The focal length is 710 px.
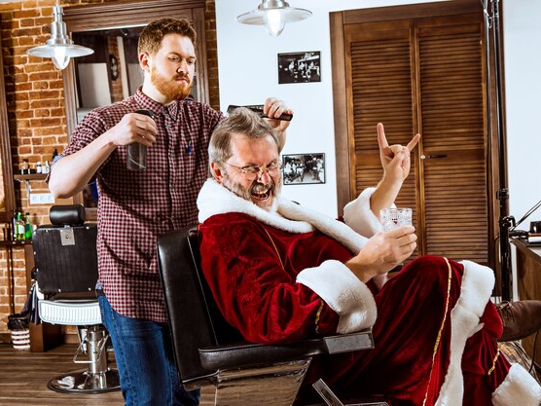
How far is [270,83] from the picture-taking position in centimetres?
472

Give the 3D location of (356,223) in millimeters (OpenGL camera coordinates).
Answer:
(289, -69, -2387)

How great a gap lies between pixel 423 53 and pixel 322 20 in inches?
27.2

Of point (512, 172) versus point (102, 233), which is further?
point (512, 172)

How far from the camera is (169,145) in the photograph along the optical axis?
2.28 metres

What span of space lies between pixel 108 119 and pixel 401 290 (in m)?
1.06

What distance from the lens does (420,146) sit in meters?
4.61

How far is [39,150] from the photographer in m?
5.58

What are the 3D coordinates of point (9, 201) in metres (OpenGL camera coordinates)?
(-2.06, 0.02, -5.60)

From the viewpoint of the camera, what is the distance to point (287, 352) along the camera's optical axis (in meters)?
1.77

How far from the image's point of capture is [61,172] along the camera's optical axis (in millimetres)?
2085

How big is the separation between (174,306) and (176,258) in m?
0.13

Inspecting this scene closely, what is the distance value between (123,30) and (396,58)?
2.02 meters

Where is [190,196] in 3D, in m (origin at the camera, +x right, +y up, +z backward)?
(-0.26, 0.02, -2.29)

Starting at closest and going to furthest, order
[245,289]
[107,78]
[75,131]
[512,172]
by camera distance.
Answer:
[245,289] < [75,131] < [512,172] < [107,78]

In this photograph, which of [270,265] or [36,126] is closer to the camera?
[270,265]

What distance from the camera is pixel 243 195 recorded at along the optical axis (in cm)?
204

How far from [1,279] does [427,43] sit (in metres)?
3.75

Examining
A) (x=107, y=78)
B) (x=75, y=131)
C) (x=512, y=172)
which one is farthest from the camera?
(x=107, y=78)

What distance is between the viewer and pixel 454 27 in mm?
4545

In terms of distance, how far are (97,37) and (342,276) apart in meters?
4.06

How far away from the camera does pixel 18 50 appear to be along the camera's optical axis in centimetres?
558

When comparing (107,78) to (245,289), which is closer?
(245,289)
